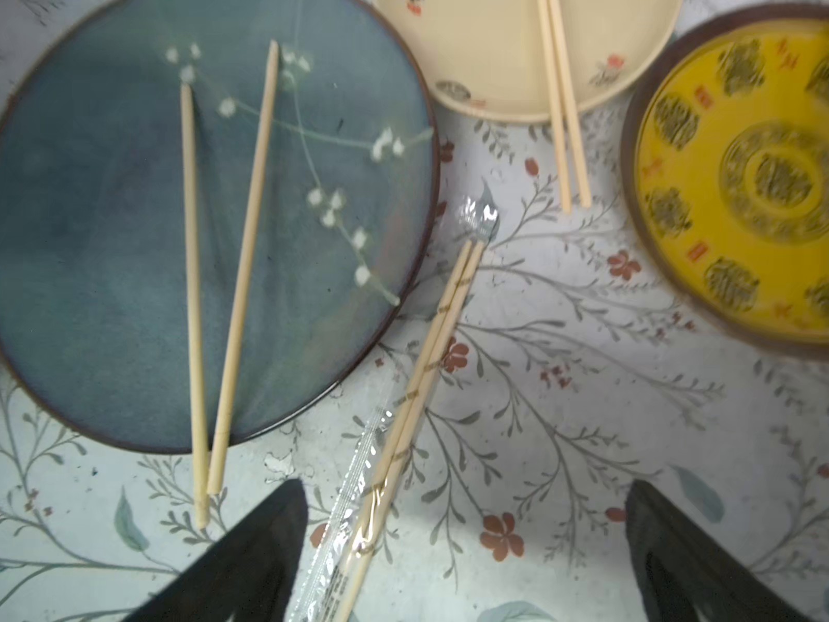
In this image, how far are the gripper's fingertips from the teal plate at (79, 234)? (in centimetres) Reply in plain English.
The teal plate at (79, 234) is located 21.8 centimetres from the end effector's fingertips.
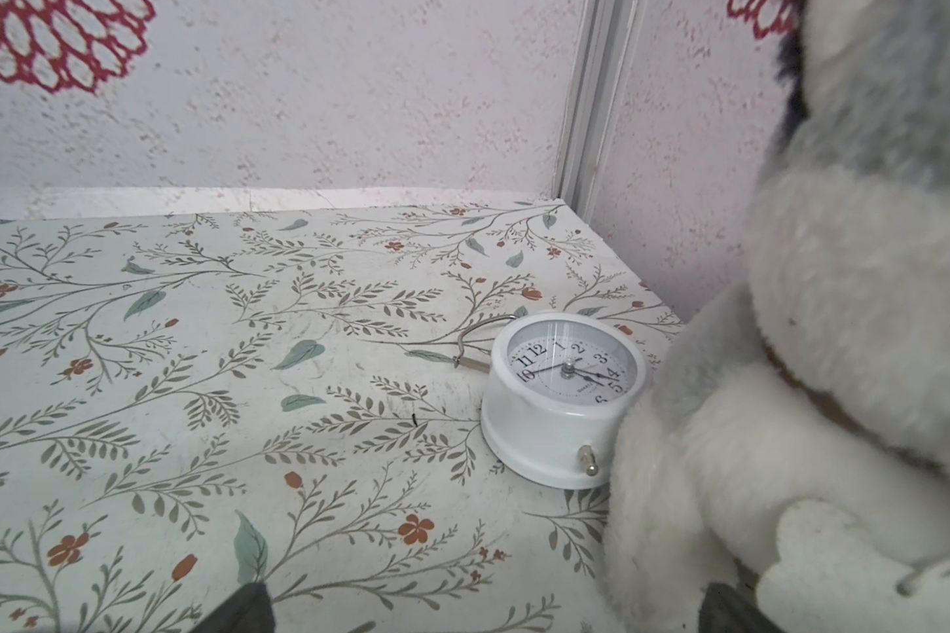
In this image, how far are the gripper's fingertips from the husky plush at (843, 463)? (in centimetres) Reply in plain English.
The husky plush at (843, 463) is located 9.2 centimetres from the end effector's fingertips.
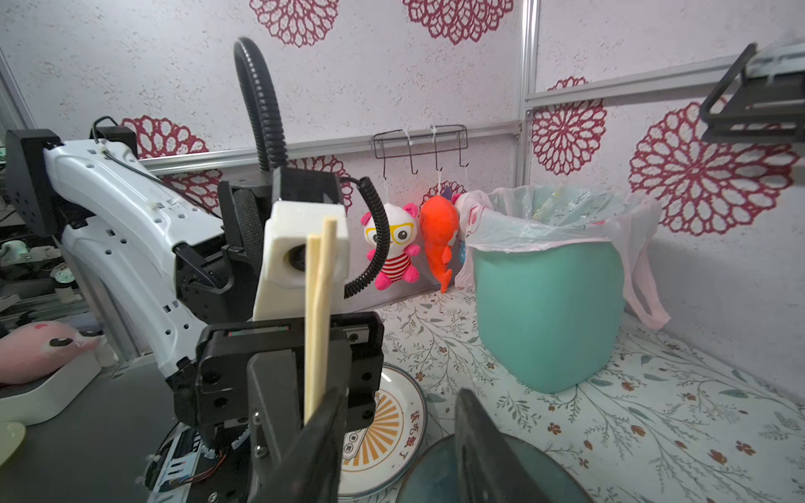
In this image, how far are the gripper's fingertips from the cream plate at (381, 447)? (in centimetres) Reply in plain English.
The cream plate at (381, 447) is located 35.3 centimetres from the end effector's fingertips.
